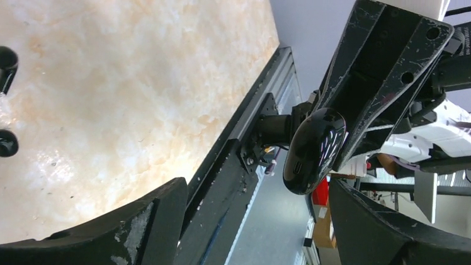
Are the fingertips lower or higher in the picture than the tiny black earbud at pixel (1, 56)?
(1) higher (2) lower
2
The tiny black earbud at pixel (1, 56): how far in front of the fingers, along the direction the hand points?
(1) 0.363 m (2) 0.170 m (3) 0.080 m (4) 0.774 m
3
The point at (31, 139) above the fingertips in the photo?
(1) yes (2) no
1
